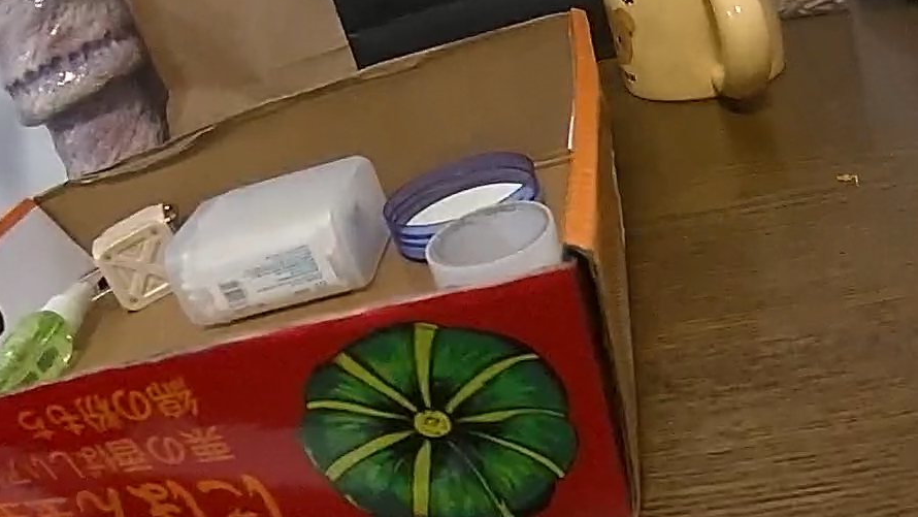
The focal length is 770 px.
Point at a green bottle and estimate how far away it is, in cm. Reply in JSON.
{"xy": [32, 345], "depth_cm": 33.9}
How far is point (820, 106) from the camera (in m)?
0.324
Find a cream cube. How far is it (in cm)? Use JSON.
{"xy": [135, 262], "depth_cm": 37.1}
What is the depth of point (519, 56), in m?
0.322
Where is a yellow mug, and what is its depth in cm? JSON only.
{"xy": [692, 14], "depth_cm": 34.1}
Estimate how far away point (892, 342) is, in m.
0.190
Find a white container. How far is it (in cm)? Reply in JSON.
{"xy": [280, 241], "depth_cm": 29.7}
